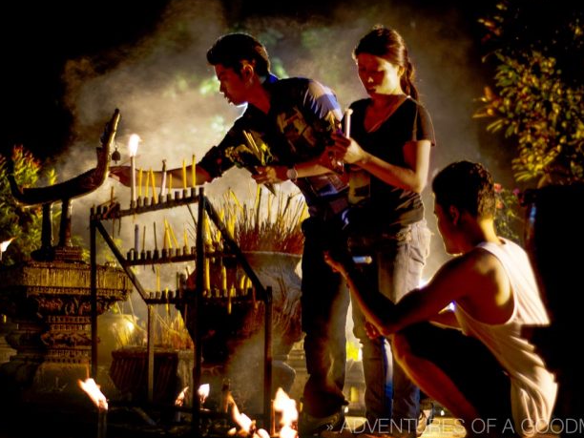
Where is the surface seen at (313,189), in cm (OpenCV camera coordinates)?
(13, -18, 515)

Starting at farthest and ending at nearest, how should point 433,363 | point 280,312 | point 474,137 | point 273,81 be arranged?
1. point 474,137
2. point 280,312
3. point 273,81
4. point 433,363

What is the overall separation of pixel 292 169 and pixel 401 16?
1051cm

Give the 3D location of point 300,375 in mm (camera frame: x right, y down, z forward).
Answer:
(70, 1349, 7310)

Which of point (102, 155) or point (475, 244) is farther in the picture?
point (102, 155)

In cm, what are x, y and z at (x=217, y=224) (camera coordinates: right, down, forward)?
(-43, 3, 486)

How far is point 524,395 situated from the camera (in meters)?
3.42

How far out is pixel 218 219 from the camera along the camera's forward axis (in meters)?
4.86

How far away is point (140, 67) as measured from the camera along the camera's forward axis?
15201mm

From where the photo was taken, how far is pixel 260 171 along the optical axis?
5010 millimetres

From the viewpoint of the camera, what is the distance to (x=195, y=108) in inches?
594

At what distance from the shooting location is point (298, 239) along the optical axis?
6934 mm

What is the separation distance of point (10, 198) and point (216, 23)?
4.86 metres

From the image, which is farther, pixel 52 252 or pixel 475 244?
pixel 52 252

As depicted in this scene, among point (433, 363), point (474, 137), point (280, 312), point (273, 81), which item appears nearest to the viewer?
point (433, 363)

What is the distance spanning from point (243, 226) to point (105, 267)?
1.15 m

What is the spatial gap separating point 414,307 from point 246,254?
10.7 ft

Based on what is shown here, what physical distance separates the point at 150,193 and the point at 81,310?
9.10 feet

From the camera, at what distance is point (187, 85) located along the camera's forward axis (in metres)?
15.2

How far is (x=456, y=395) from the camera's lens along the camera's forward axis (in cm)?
359

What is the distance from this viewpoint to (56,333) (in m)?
6.83

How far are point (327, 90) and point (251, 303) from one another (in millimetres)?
1472
